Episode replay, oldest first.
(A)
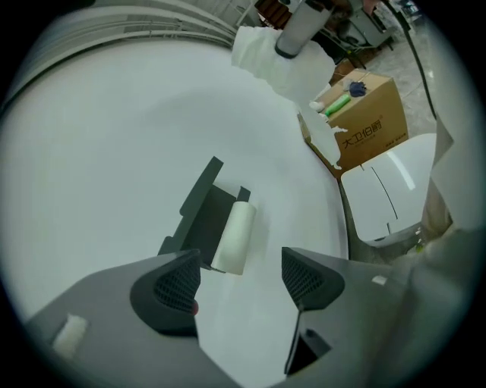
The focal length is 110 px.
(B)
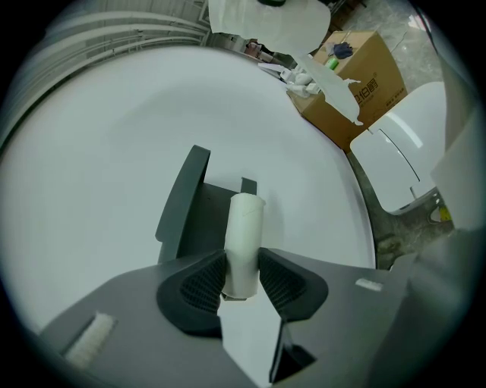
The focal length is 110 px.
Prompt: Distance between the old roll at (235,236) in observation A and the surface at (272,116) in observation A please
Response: That's roughly 0.733 m.

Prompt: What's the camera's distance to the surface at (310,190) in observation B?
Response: I'd say 0.335 m.

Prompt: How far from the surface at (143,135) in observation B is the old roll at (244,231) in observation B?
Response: roughly 0.294 m

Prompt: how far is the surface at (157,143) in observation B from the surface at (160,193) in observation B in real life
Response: I'd say 0.121 m.

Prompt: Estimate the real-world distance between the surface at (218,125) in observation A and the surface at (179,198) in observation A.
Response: Around 0.272 m.

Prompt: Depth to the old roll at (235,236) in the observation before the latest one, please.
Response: It's about 0.167 m away.

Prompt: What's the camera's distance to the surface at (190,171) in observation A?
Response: The depth is 0.243 m.

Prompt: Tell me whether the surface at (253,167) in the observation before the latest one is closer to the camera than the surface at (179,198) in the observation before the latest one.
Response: no

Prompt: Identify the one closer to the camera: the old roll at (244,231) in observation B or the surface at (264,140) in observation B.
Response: The old roll at (244,231) in observation B is closer to the camera.

